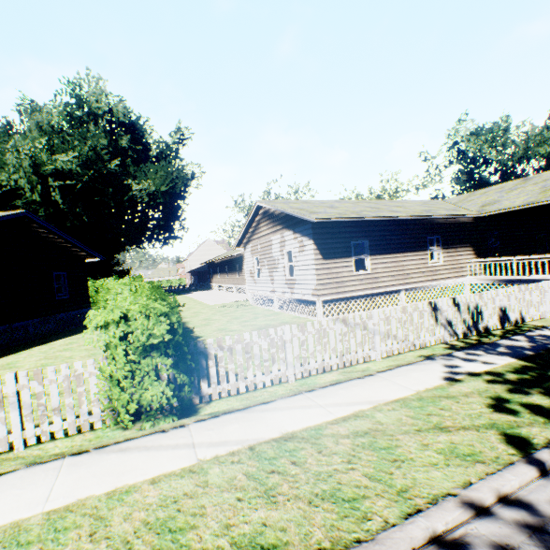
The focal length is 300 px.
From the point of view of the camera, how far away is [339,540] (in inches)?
105

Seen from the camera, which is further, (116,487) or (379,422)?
(379,422)

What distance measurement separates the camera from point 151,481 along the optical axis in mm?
3634

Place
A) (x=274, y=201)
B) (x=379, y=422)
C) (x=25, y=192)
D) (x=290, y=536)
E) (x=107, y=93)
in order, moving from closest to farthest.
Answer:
(x=290, y=536)
(x=379, y=422)
(x=274, y=201)
(x=25, y=192)
(x=107, y=93)

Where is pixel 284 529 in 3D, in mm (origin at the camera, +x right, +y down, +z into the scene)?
(92, 2444, 2812)

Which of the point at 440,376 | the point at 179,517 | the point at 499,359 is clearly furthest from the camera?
the point at 499,359

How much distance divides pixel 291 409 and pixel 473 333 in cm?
692

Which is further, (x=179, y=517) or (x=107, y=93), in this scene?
(x=107, y=93)

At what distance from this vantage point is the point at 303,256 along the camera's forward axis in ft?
47.7

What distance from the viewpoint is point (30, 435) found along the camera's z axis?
480cm

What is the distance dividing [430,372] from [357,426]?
2.78 m

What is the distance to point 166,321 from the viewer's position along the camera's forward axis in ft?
18.1

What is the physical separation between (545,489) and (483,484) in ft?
2.20

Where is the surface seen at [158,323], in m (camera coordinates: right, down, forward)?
(-1.99, 0.83, 5.04)

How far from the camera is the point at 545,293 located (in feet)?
34.9

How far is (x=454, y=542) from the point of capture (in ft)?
8.84

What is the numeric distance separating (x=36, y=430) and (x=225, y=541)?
413 cm

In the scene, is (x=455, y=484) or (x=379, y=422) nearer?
(x=455, y=484)

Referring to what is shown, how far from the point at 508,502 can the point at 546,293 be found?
10.5m

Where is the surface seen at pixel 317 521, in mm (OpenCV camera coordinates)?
(414, 2413, 2882)

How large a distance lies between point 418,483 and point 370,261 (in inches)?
488

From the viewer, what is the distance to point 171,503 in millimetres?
3244

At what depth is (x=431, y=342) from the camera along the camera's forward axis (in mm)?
8449
